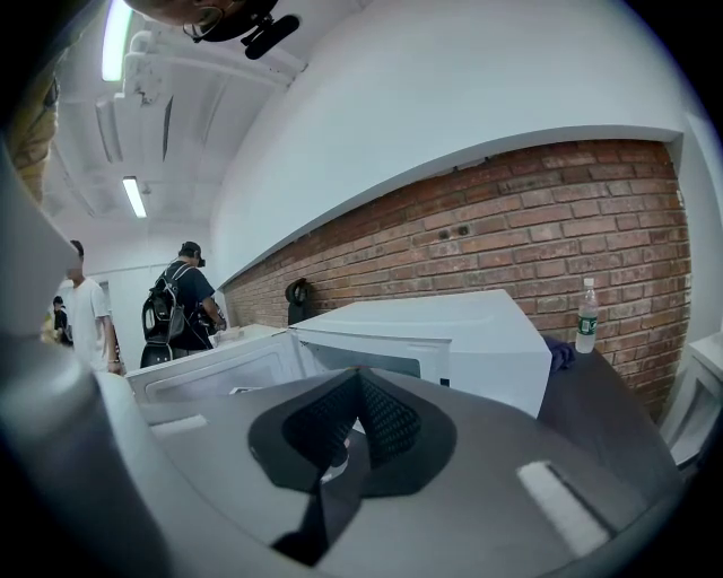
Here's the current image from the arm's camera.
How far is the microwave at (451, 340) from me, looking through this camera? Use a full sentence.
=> In this image, the depth of the microwave at (451, 340) is roughly 17.4 centimeters.
